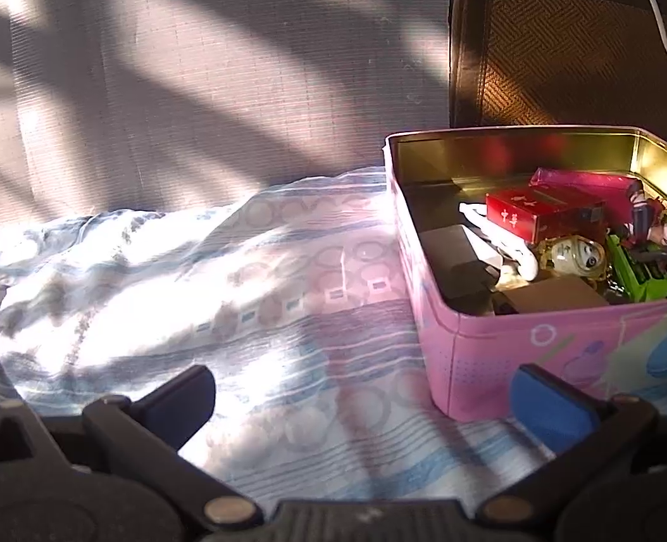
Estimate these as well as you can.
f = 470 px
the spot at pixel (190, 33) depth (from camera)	40.4 centimetres
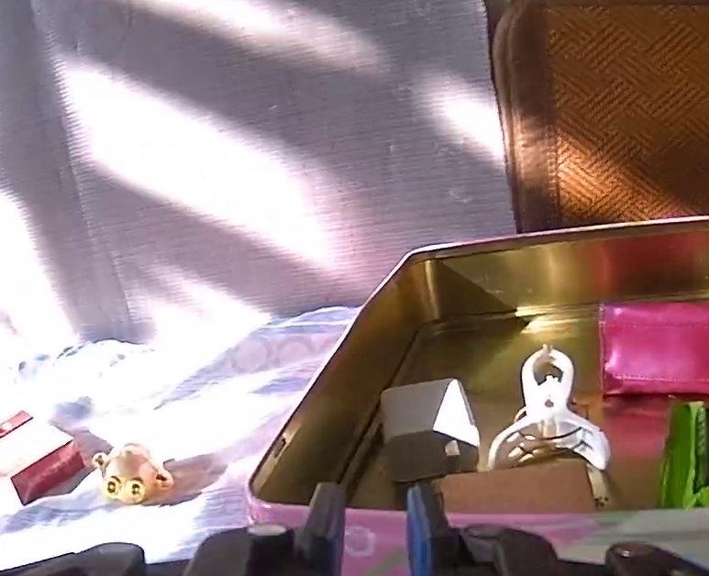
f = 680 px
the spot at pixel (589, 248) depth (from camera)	46.0 centimetres
